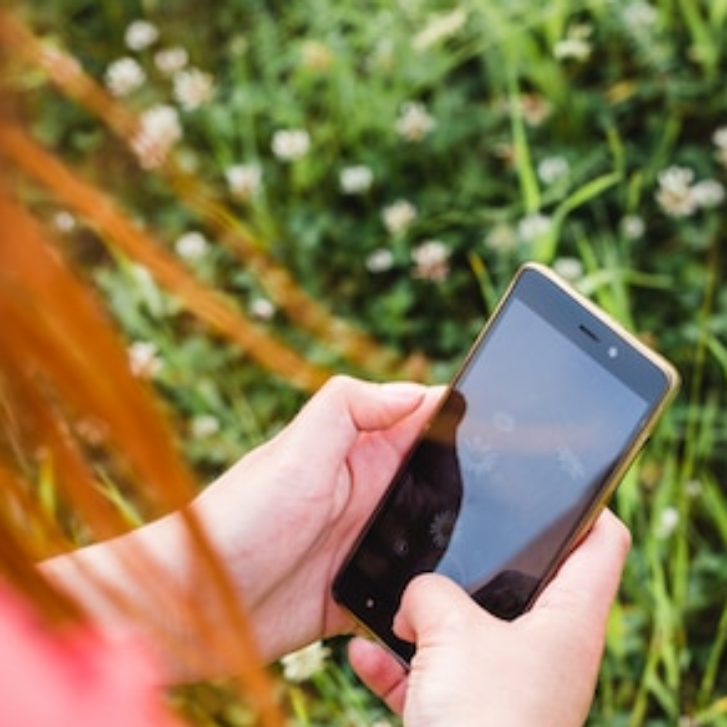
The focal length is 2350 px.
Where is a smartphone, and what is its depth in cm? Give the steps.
Pixel: (509, 459)
Edge pixels: (374, 633), (613, 324)
Size in pixels = √((613 − 374)² + (633 − 324)²) = 391 px
Real size ≈ 14.1 cm
Depth = focal length × real size ÷ size in pixels = 2350 × 14.1 ÷ 391 = 84.7 cm
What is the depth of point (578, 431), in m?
0.840
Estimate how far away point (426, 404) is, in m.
0.866
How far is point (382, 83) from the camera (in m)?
1.111
